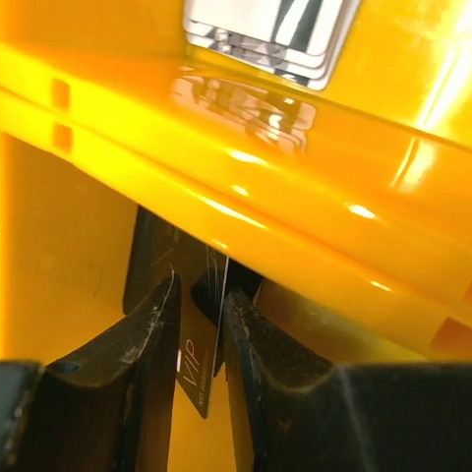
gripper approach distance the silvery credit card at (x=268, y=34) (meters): 0.053
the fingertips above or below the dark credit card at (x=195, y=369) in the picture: above
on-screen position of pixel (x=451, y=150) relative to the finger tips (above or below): above
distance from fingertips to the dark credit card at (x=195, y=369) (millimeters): 30
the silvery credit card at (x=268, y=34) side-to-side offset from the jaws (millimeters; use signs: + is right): +22
